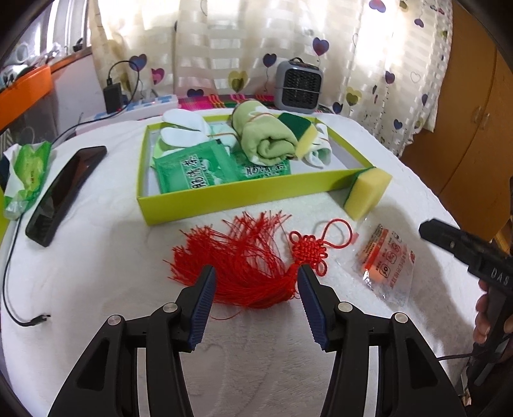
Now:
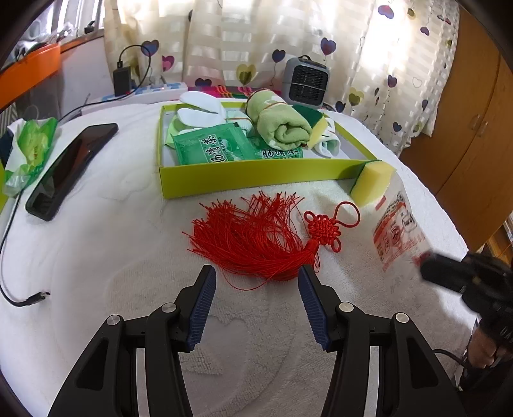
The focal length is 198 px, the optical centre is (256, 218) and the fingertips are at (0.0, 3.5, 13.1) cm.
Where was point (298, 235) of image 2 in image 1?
[281, 258]
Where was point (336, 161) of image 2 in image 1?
[326, 173]
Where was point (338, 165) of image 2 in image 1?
[328, 178]
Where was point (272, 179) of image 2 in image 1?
[256, 198]
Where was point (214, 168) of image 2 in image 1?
[193, 192]
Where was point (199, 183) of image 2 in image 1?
[179, 209]
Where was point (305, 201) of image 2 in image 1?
[291, 220]
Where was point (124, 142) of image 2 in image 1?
[113, 164]
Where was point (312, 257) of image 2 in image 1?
[292, 283]
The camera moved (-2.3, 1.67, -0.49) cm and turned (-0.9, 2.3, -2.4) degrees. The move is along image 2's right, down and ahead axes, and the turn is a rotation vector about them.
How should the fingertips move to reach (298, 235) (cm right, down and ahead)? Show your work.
Match in image 1: (281, 258)
Lens distortion: small
Without the rotation = (281, 258) rotated by (0.9, -2.3, 2.4) degrees = (271, 255)
Shift in x = 271 − 298 = -27 px
Pixels from centre = 271 − 256 = 15 px
Depth = (focal length × move right − pixels from centre × move ahead) ÷ shift = (198 × (-2.3) − 15 × (-0.49)) ÷ (-27) = (-455.4 − (-7.35)) ÷ (-27) = -448.05 ÷ (-27) = 16.6 cm
Right of the camera = (x − centre x) × depth ÷ focal length = (298 − 256) × 16.6 ÷ 198 = 3.5 cm
Down from the camera = (y − centre y) × depth ÷ focal length = (235 − 218) × 16.6 ÷ 198 = 1.4 cm
From the fingertips = (right, down, depth) − fingertips = (3.5, 1.4, 16.6) − (0.0, 3.5, 13.1) = (3.5, -2.1, 3.5) cm
Between the fingers? no
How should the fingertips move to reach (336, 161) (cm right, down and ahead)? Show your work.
Match in image 1: (326, 173)
Lens distortion: too large to triangulate
Estimated depth ≈ 20.1 cm
Right of the camera ≈ 8.9 cm
Down from the camera ≈ -6.3 cm
From the fingertips = (right, down, depth) − fingertips = (8.9, -6.3, 20.1) − (0.0, 3.5, 13.1) = (8.9, -9.8, 7.0) cm
Between the fingers? no
